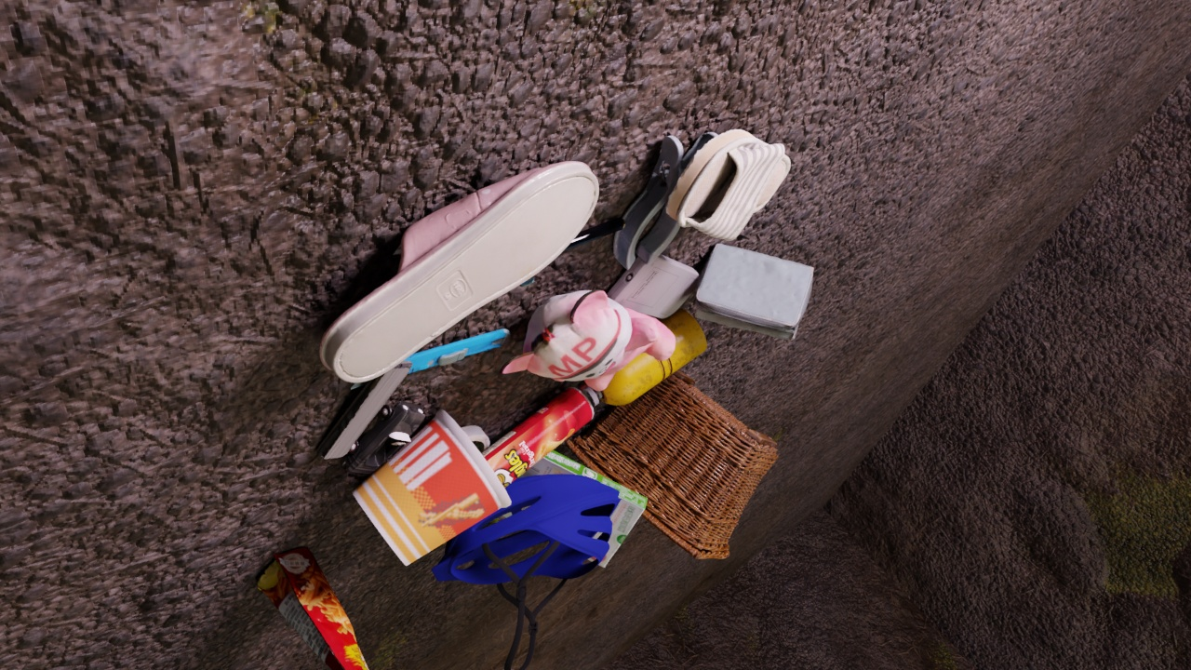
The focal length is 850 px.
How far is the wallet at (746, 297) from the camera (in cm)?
104.0
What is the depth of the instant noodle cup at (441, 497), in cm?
88.6
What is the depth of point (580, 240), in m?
0.816
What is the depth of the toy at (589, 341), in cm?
92.2
